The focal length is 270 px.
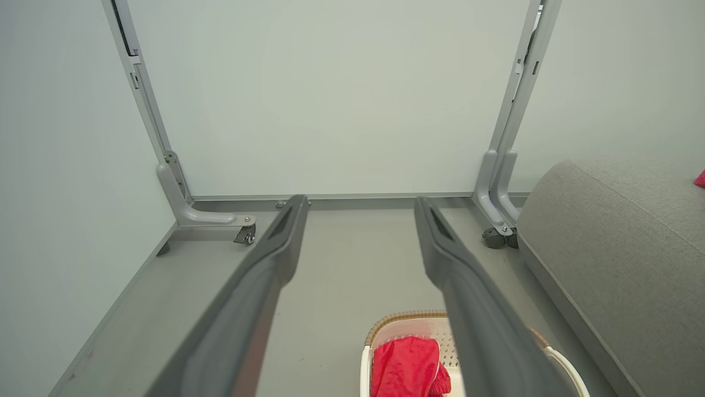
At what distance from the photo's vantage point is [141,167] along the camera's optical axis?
0.599 meters

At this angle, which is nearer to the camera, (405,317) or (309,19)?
(405,317)

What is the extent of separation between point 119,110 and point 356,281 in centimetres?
64.8

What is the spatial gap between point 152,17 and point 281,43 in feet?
0.968

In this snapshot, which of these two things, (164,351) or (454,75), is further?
(454,75)

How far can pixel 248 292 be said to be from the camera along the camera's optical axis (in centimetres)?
6.8

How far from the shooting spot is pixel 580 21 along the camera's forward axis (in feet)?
2.179

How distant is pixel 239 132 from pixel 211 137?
0.271 feet

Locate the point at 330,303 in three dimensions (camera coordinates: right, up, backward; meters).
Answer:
(-0.053, -0.270, -0.640)

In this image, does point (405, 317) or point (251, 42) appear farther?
point (251, 42)

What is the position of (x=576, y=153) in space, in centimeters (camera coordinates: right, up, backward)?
(72.6, 11.7, -86.1)

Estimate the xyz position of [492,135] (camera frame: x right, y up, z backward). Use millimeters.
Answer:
(424, 165, -817)

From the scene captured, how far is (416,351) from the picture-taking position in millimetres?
441

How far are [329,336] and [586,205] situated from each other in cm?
57.8

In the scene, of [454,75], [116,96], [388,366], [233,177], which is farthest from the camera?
[233,177]

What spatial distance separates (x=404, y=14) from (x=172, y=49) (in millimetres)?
563

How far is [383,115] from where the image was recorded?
762mm

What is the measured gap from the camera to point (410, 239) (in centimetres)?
82.5

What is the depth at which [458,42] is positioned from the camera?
0.676 meters

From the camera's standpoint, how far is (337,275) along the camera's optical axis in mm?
710

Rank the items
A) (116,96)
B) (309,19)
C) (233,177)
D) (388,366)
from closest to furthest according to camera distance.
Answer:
(388,366), (116,96), (309,19), (233,177)

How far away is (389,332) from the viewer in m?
0.455
